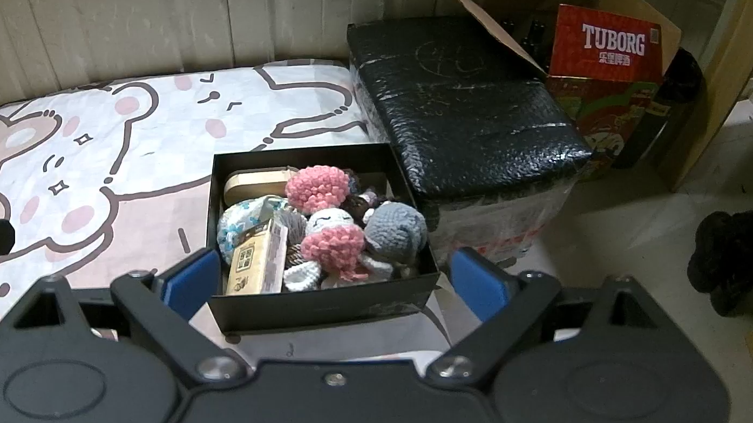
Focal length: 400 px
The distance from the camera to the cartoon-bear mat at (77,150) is 0.508 meters.
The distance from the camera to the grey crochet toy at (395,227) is 0.334 meters.
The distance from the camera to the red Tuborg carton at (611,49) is 0.514 meters.
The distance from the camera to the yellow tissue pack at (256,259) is 0.327 meters.
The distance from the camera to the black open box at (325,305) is 0.324 meters.
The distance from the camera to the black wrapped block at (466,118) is 0.461 meters.
